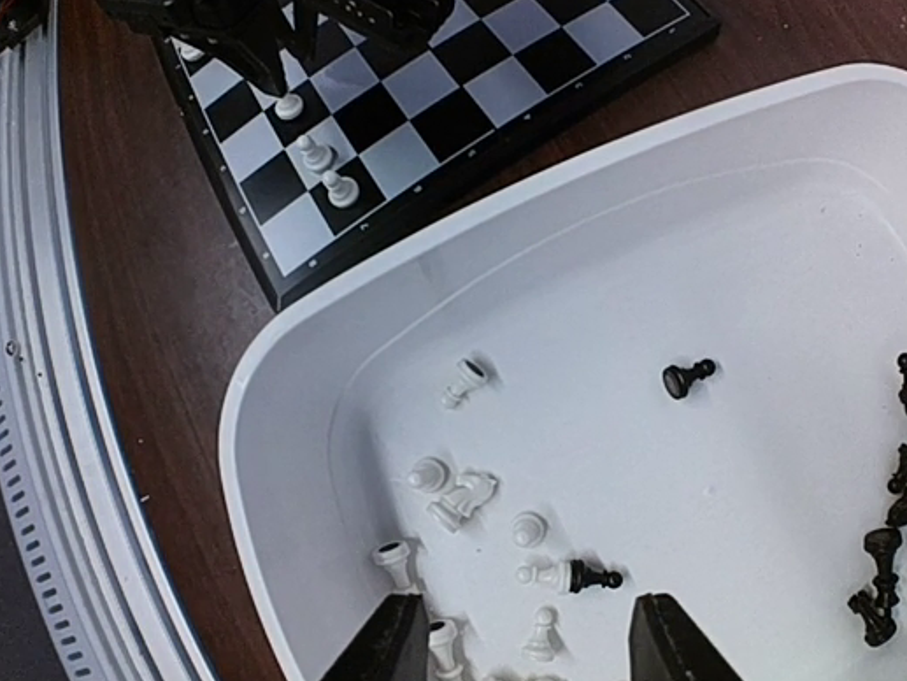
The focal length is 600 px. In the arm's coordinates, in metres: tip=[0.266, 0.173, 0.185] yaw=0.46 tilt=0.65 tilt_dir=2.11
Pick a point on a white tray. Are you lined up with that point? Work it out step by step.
White tray: pixel (809, 229)
Where the gripper would land if lowered vertically: (552, 514)
Offset right in the picture ≈ 0.134 m
Offset up in the picture ≈ 0.130 m
Picture right, in the arm's axes = (cos(yaw), sin(yaw)) = (cos(0.46), sin(0.46)) = (0.896, 0.444)
Picture up, in the arm's axes = (-sin(yaw), cos(yaw)) = (-0.444, 0.896)
Move = offset right × picture right + offset up × picture up = 0.134 × (0.896, 0.444) + 0.130 × (-0.444, 0.896) = (0.062, 0.176) m
Target = tip + move = (0.266, 0.173) + (0.062, 0.176) = (0.328, 0.349) m
Length of the move = √(0.062² + 0.176²) = 0.187 m
Lined up (within 0.02 m)? 0.187 ≥ 0.02, so no
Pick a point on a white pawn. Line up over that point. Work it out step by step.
White pawn: pixel (392, 557)
Where the gripper would land if lowered vertically: (552, 514)
Offset right in the picture ≈ -0.071 m
Offset up in the picture ≈ -0.019 m
Picture right, in the arm's axes = (cos(yaw), sin(yaw)) = (cos(0.46), sin(0.46)) = (0.896, 0.444)
Picture up, in the arm's axes = (-sin(yaw), cos(yaw)) = (-0.444, 0.896)
Move = offset right × picture right + offset up × picture up = -0.071 × (0.896, 0.444) + (-0.019) × (-0.444, 0.896) = (-0.055, -0.049) m
Target = tip + move = (0.266, 0.173) + (-0.055, -0.049) = (0.211, 0.124) m
Length of the move = √((-0.055)² + (-0.049)²) = 0.074 m
Already lined up (within 0.02 m)? 0.074 ≥ 0.02, so no
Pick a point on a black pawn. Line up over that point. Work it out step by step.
Black pawn: pixel (676, 378)
Where the gripper would land if lowered vertically: (552, 514)
Offset right in the picture ≈ 0.056 m
Offset up in the picture ≈ 0.059 m
Picture right, in the arm's axes = (cos(yaw), sin(yaw)) = (cos(0.46), sin(0.46)) = (0.896, 0.444)
Picture up, in the arm's axes = (-sin(yaw), cos(yaw)) = (-0.444, 0.896)
Move = offset right × picture right + offset up × picture up = 0.056 × (0.896, 0.444) + 0.059 × (-0.444, 0.896) = (0.024, 0.078) m
Target = tip + move = (0.266, 0.173) + (0.024, 0.078) = (0.290, 0.251) m
Length of the move = √(0.024² + 0.078²) = 0.082 m
Already lined up (within 0.02 m)? 0.082 ≥ 0.02, so no
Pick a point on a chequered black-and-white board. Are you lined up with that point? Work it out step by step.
Chequered black-and-white board: pixel (548, 32)
Where the gripper would land if lowered vertically: (552, 514)
Offset right in the picture ≈ 0.006 m
Offset up in the picture ≈ 0.242 m
Picture right, in the arm's axes = (cos(yaw), sin(yaw)) = (cos(0.46), sin(0.46)) = (0.896, 0.444)
Picture up, in the arm's axes = (-sin(yaw), cos(yaw)) = (-0.444, 0.896)
Move = offset right × picture right + offset up × picture up = 0.006 × (0.896, 0.444) + 0.242 × (-0.444, 0.896) = (-0.102, 0.219) m
Target = tip + move = (0.266, 0.173) + (-0.102, 0.219) = (0.164, 0.392) m
Length of the move = √((-0.102)² + 0.219²) = 0.242 m
Lined up (within 0.02 m)? 0.242 ≥ 0.02, so no
